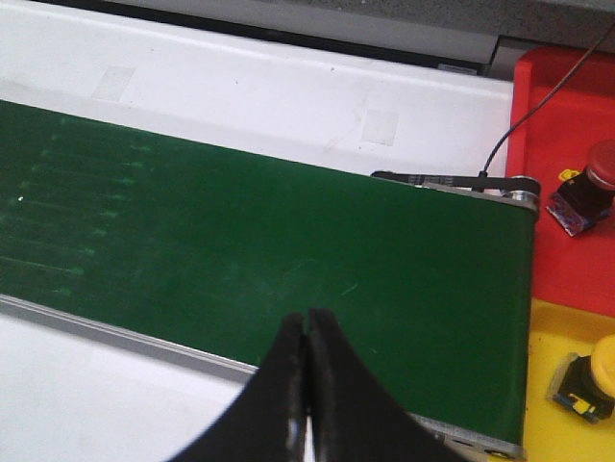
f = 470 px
**If arms enter from the left and right edges of the photo and the nearer arm always does the grasp, should the right arm take the red tray @ (573, 267)?**
yes

**To set a sponge in the same half of the image as the part of the red tray @ (573, 267), should the robot put it in the right or left half?**
right

